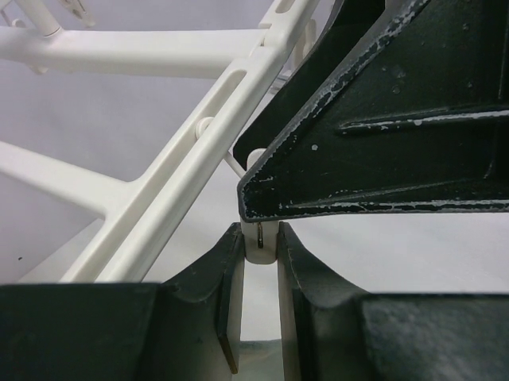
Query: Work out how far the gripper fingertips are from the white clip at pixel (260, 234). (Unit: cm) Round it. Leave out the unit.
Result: 2
